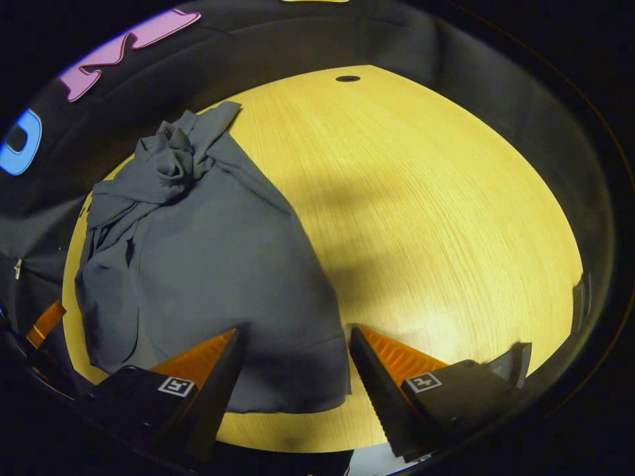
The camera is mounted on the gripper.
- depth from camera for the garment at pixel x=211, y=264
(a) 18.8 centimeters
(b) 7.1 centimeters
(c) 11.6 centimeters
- (a) 18.8 centimeters
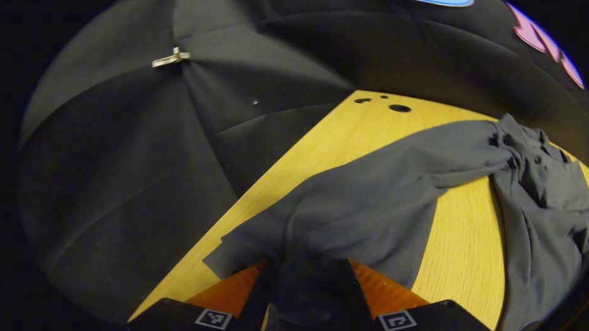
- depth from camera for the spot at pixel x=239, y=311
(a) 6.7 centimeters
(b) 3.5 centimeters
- (a) 6.7 centimeters
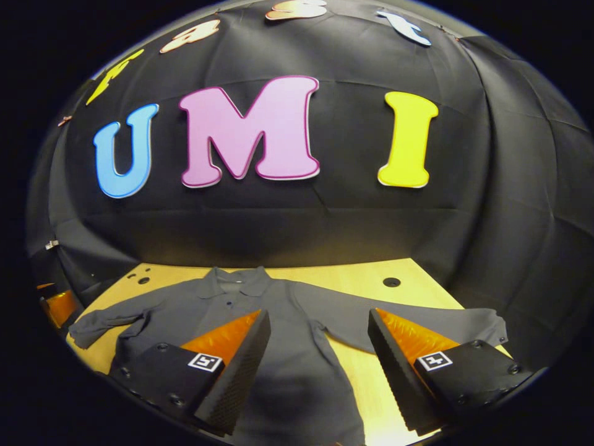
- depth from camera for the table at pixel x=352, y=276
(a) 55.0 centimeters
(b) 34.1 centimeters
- (a) 55.0 centimeters
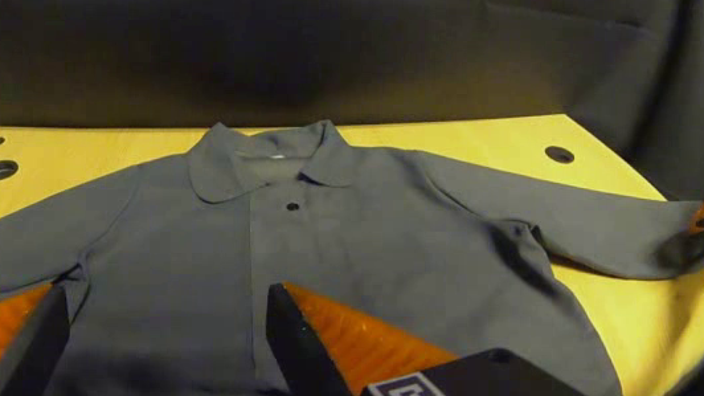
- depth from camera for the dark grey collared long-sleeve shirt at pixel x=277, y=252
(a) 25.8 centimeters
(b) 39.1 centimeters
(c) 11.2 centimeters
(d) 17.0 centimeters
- (b) 39.1 centimeters
